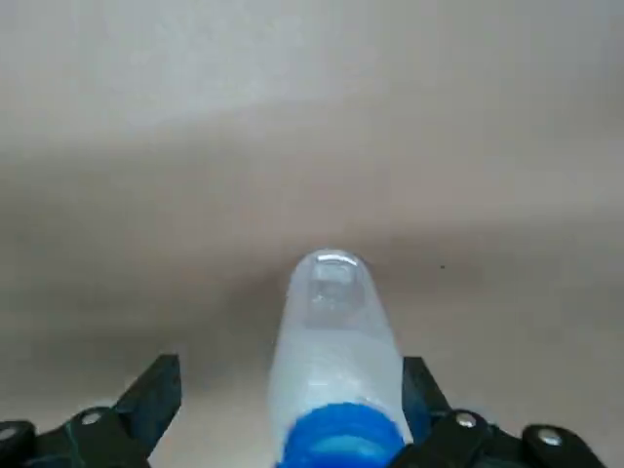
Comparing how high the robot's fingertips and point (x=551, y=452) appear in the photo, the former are higher.
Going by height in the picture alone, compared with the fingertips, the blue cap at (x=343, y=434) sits lower.
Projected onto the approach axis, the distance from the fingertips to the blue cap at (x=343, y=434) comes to 27mm.
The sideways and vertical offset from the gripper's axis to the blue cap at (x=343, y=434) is 23mm right and 51mm down.
